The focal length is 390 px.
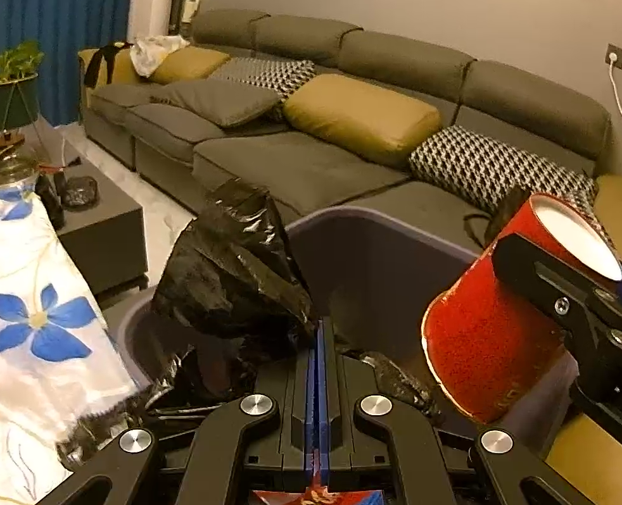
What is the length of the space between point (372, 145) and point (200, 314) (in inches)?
53.37

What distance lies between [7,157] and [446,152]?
1.269 meters

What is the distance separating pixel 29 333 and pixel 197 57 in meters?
2.171

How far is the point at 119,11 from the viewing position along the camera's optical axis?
234.6 centimetres

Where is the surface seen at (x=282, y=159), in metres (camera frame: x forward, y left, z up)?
(1.278, 0.096, 0.315)

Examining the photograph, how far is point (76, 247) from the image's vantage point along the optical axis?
2.469 ft

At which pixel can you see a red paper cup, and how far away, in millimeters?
(495,321), 130 millimeters

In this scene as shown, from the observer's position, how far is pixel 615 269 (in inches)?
4.47

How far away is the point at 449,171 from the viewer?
121.2 centimetres

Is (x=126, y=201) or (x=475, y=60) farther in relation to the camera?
(x=475, y=60)

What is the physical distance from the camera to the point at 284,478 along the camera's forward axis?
0.067 m

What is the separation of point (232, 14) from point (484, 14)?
155.4 centimetres

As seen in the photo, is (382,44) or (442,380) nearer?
(442,380)

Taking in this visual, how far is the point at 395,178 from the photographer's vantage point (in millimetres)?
1324

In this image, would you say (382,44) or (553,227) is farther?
(382,44)

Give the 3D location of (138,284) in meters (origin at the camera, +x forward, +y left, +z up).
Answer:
(0.948, 0.455, -0.087)

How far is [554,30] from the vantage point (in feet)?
3.863

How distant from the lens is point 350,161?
54.53 inches

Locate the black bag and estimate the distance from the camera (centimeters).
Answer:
(232, 270), 11.3 centimeters
